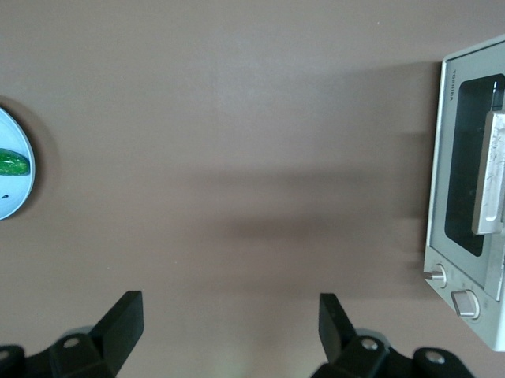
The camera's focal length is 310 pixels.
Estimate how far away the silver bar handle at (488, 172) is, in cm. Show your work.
Physical span ≈ 13.1 cm
Edges: (487, 233), (490, 112)
Span in pixels = √((490 - 487)² + (233 - 112)²) = 121 px
Distance from the camera = focal length · physical span / span in pixels = 310 · 13.1 / 121 = 33.6 cm
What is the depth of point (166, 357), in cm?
61.7
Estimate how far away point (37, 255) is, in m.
0.577
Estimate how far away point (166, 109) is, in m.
0.509
